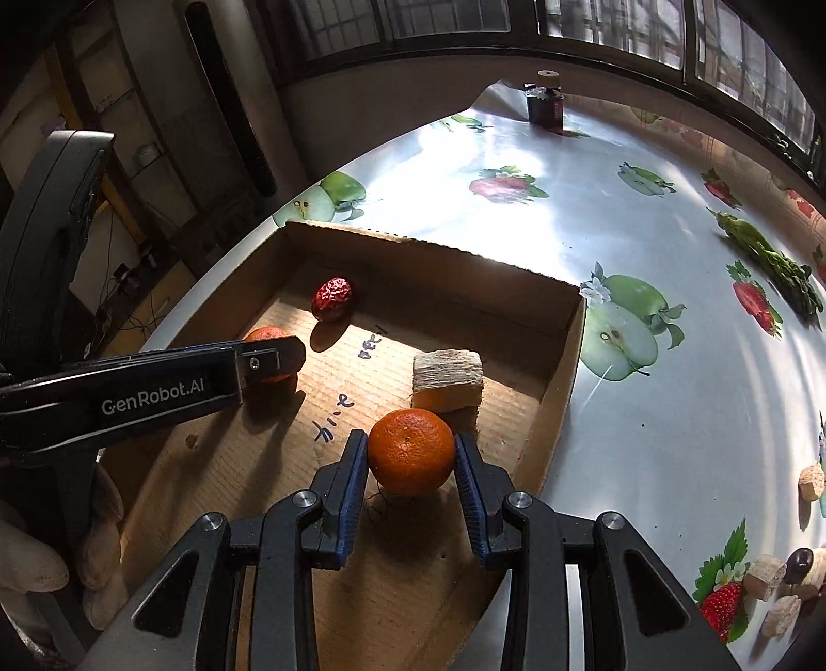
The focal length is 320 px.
the wrinkled red date, width
A: 28 mm
B: 42 mm
A
So how far away from us is the wrinkled red date in this picture?
A: 67 mm
B: 176 mm
C: 108 mm
B
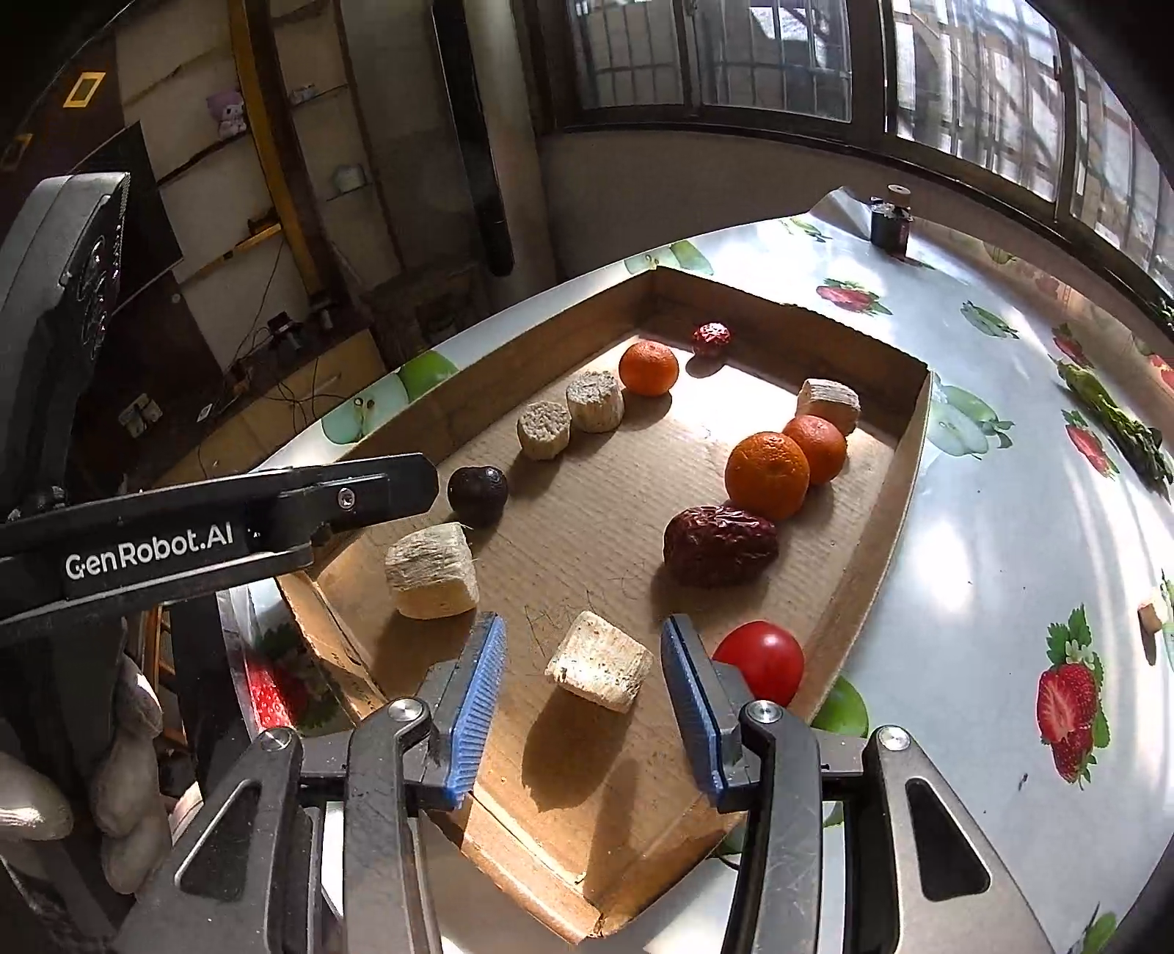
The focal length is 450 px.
the small dark fruit located at (478, 492), width
A: 112 mm
B: 26 mm
C: 54 mm
B
So how far away from us is the small dark fruit located at (478, 492) in this picture?
A: 80 mm
B: 122 mm
C: 187 mm
D: 52 mm
C
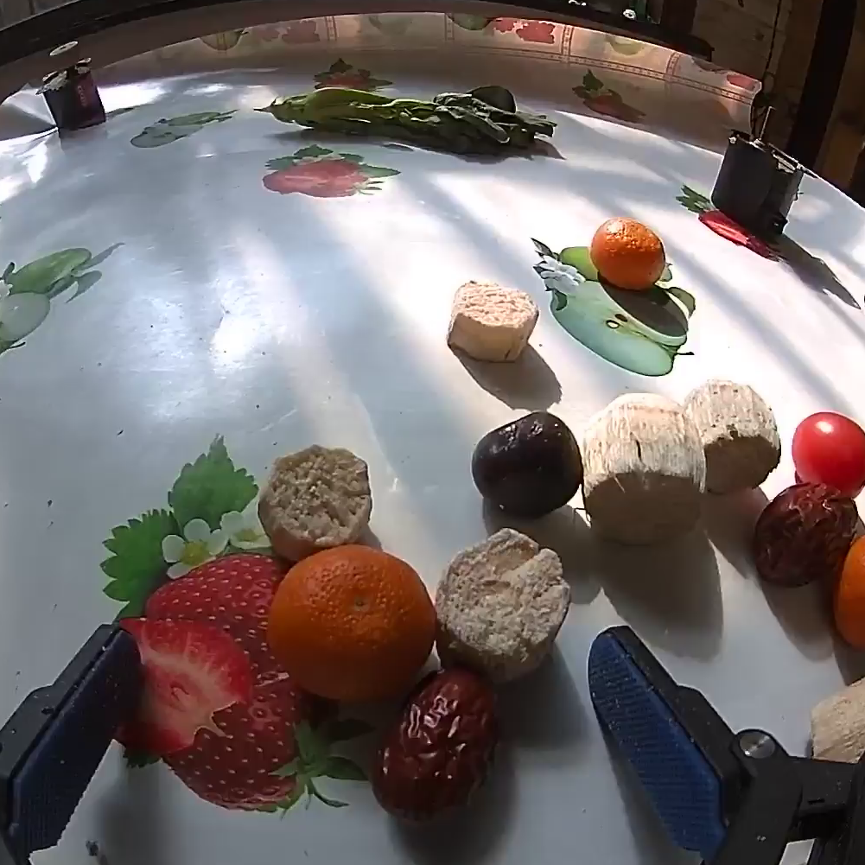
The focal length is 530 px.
the beige chunk located at (490, 319), width
A: 51 mm
B: 12 mm
C: 106 mm
D: 25 mm
D
So how far away from us is the beige chunk located at (490, 319) in this picture?
A: 293 mm
B: 154 mm
B
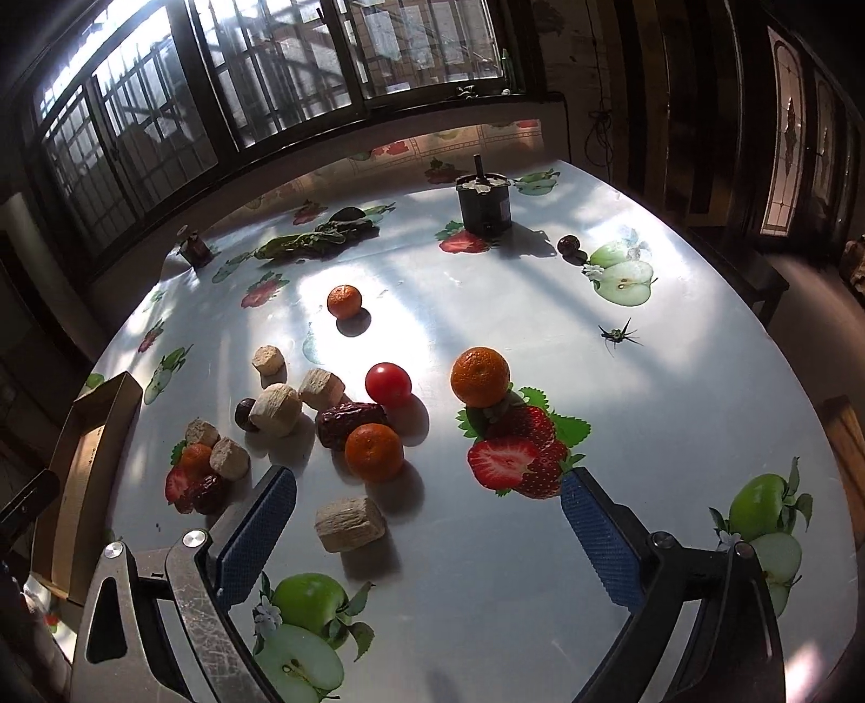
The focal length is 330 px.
the tomato, width
A: 19 mm
B: 7 mm
C: 12 mm
D: 29 mm
D
So how far away from us is the tomato in this picture?
A: 204 mm
B: 392 mm
A
